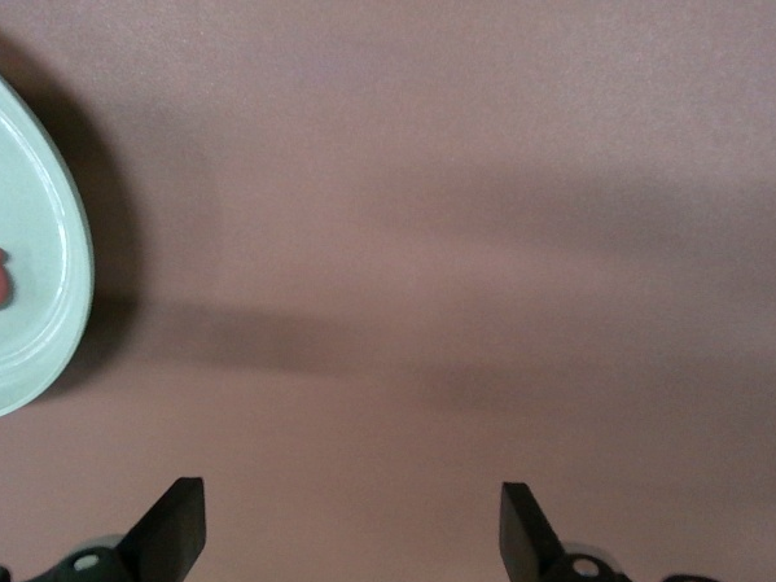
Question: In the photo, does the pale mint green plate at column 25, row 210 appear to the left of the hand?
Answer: yes

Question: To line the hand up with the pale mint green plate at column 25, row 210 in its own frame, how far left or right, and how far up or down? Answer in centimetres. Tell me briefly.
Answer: You'd move 15.8cm to the left and 10.5cm up.

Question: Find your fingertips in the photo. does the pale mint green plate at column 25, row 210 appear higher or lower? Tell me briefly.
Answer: In the photo, the pale mint green plate at column 25, row 210 appears higher than the fingertips.

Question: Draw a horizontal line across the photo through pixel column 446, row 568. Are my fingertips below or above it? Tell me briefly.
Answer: The fingertips appear above pixel column 446, row 568 in the photo.

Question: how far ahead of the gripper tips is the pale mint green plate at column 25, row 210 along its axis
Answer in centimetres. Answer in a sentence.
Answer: The pale mint green plate at column 25, row 210 lies ahead of the gripper tips, along the gripper axis, by 7.8cm.

